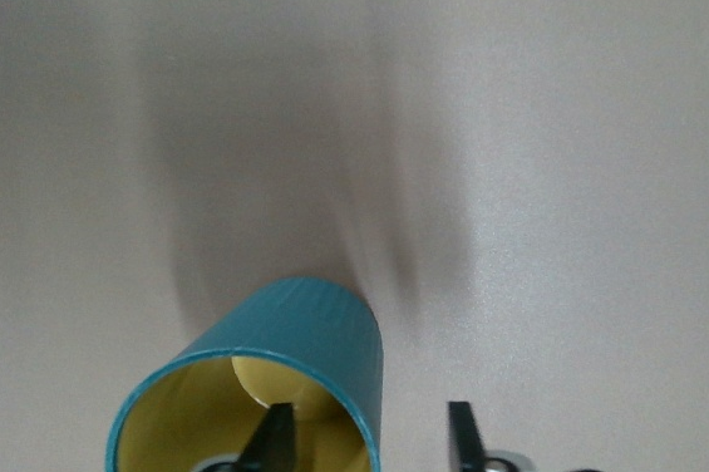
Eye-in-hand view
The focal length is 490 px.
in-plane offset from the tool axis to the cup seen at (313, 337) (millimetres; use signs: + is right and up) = [-18, +32]
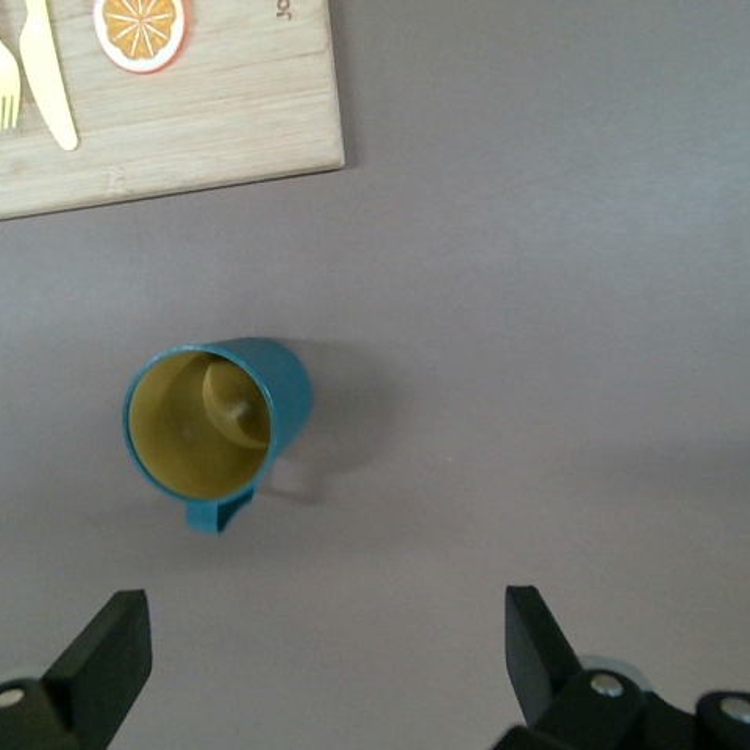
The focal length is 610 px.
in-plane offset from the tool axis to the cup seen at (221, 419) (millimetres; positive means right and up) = [-82, +6]
